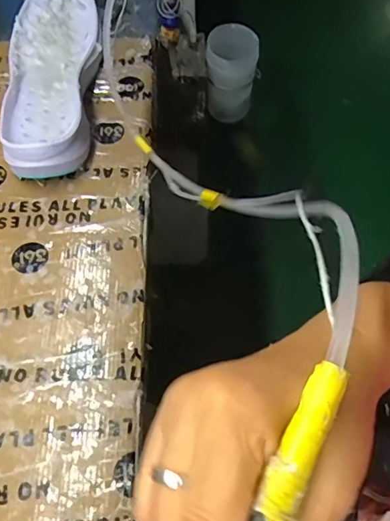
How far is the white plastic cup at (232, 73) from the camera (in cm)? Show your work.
Endpoints: (231, 22), (231, 123)
True size ≈ 15.1 cm
Apparent size = 123 - 22 = 101 px
Focal length ≈ 490 px
Depth = focal length × true size / apparent size = 490 × 15.1 / 101 = 73.3 cm
